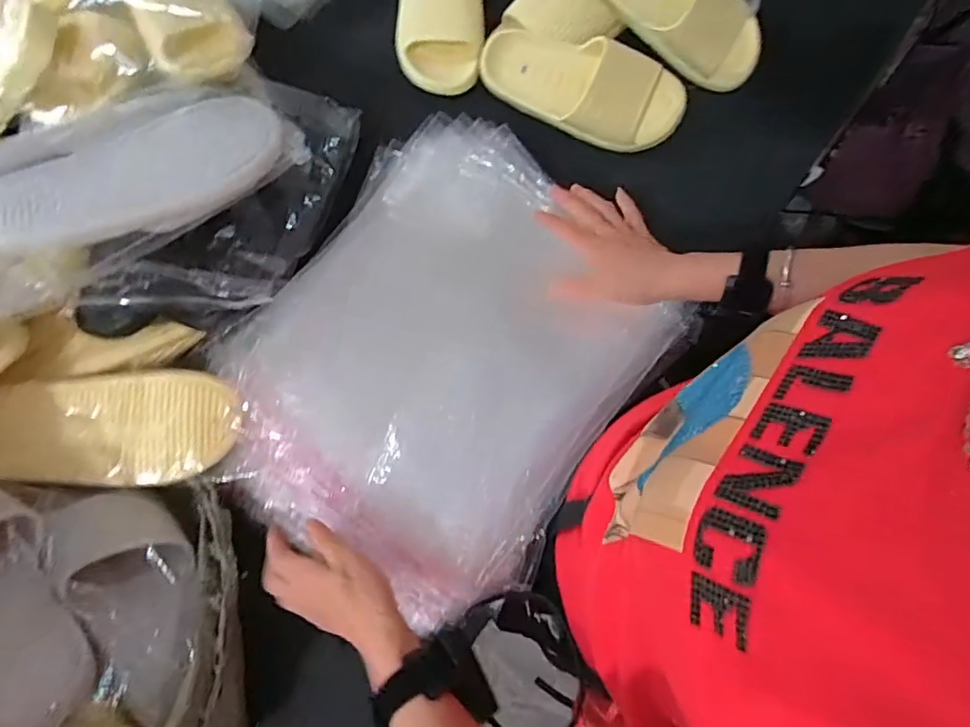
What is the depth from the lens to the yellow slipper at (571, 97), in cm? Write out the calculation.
Opposite edges: (488, 38), (677, 127)
Actual size across the view ≈ 24.9 cm
Size in the image = √((677 − 488)² + (127 − 38)²) = 209 px
Focal length ≈ 560 px
Depth = focal length × actual size ÷ size in the image = 560 × 24.9 ÷ 209 = 66.7 cm
